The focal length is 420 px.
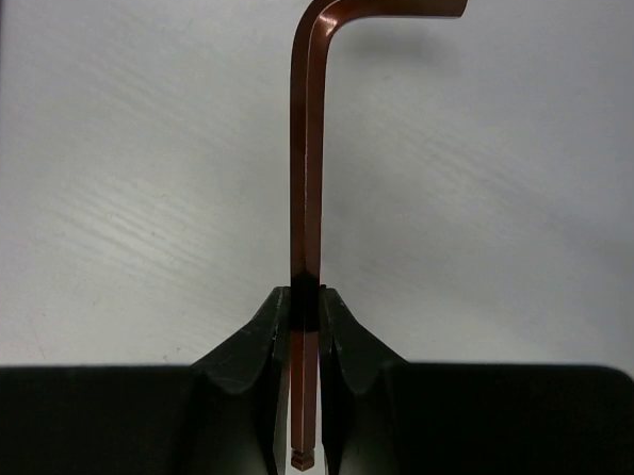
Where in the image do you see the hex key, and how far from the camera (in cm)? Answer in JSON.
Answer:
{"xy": [307, 144], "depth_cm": 12.2}

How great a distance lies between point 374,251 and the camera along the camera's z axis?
17.2 cm

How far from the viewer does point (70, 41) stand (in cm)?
13.5

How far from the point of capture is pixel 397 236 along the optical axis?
17.0 cm

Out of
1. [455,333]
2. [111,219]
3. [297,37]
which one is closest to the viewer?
[297,37]

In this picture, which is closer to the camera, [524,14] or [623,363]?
[524,14]

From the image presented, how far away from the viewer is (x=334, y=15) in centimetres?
11.1

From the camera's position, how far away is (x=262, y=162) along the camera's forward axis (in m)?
0.155

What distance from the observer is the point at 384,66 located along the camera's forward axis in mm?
145

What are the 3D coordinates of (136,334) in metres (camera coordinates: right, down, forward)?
(-0.078, 0.042, 0.179)

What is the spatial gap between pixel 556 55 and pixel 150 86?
0.142m

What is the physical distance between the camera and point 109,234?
161mm

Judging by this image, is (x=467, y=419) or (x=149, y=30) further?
(x=149, y=30)

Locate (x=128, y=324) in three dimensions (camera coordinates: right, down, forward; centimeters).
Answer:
(-8.1, 3.7, 17.7)

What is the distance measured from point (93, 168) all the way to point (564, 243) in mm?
189

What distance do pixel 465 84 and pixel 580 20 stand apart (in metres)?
0.042

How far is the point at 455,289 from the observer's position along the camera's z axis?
181mm

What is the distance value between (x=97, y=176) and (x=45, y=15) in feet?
0.177
